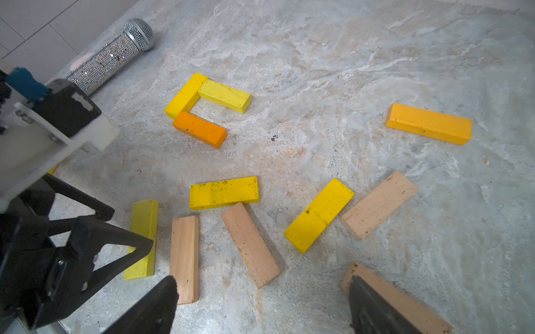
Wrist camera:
Q1. how far is the yellow block at (326, 206) away from the gripper tips
(in cm) Digits only.
A1. 14.7

Q2. which way to nudge the arm for the paler yellow bar at (210, 195), left or right
A2. left

Q3. how far is the orange block at (203, 130) off the gripper centerline, left or right? (in cm) Digits only. Positive means right.
A3. -8.8

